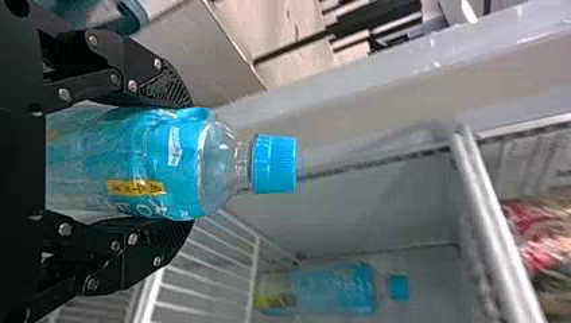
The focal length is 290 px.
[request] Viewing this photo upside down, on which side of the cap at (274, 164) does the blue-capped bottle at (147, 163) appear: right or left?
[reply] right
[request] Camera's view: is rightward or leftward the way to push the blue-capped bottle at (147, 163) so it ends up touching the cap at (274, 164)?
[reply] rightward
